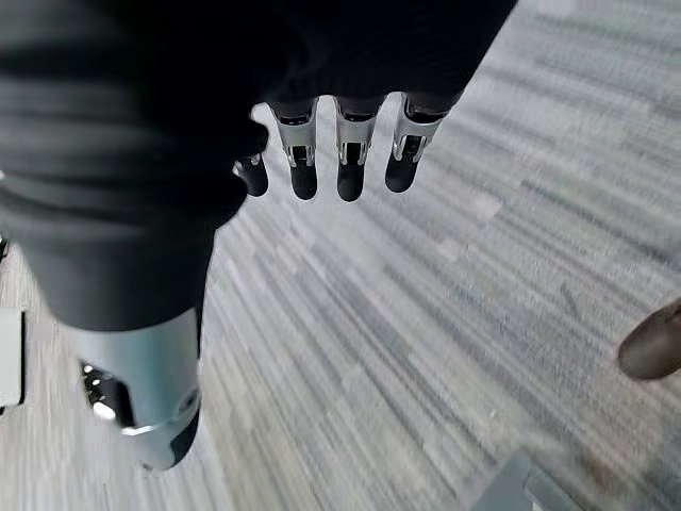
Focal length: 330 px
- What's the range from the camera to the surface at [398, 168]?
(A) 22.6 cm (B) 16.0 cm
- B
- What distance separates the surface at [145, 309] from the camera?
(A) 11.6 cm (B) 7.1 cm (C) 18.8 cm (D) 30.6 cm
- B
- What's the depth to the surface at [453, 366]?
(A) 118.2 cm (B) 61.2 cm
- B
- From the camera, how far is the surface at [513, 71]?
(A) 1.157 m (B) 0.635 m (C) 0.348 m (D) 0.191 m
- B
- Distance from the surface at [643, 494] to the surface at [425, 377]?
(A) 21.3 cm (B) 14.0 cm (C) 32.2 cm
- C
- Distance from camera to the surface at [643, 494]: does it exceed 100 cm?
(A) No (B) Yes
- A
